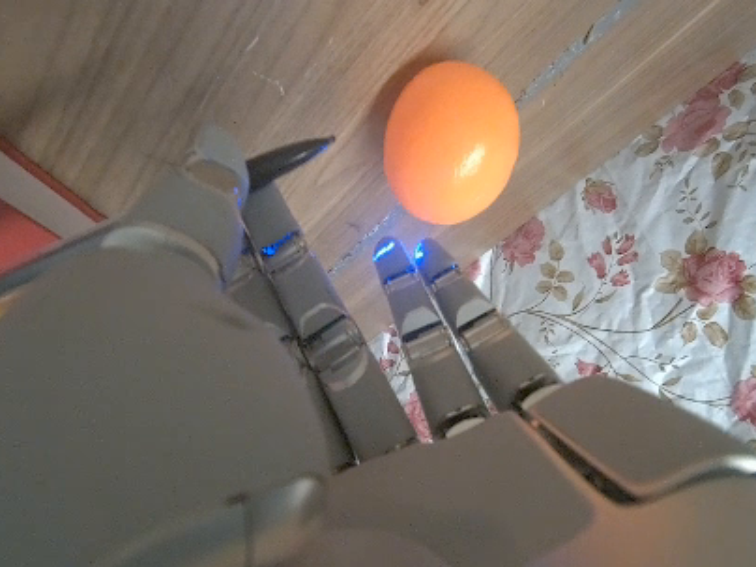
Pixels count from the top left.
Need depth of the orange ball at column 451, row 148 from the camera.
20.7 cm.
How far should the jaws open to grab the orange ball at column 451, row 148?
Just about 6.8 cm.
